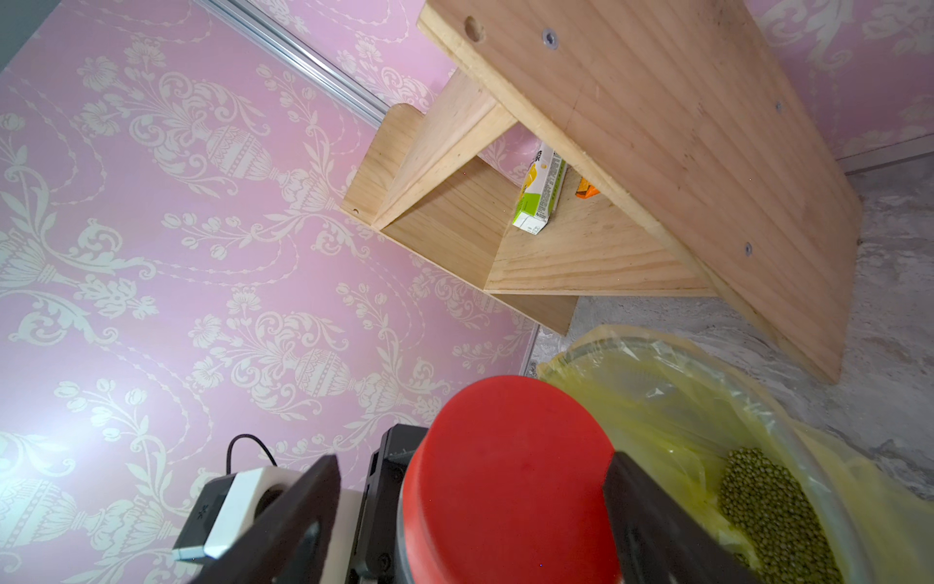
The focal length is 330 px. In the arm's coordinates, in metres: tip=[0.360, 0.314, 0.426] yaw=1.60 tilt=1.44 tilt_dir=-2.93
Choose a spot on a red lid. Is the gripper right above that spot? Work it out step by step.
Red lid: at (504, 509)
Going straight down, the gripper lands at: (469, 473)
Error right in the image ≈ 0.006 m
Error up in the image ≈ -0.008 m
Image right, in the arm's axes = (cos(yaw), sin(yaw)) = (cos(1.60), sin(1.60)) = (-0.029, 1.000)
Image up, in the arm's axes = (-sin(yaw), cos(yaw)) = (-1.000, -0.029)
Move = error right × image right + error up × image up = 0.006 × (-0.029, 1.000) + (-0.008) × (-1.000, -0.029) = (0.008, 0.006) m
New position = tip + move = (0.360, 0.314) + (0.008, 0.006) = (0.368, 0.320) m
Length of the move = √(0.008² + 0.006²) = 0.010 m
Lined up (within 0.02 m)? 0.010 < 0.02, so yes
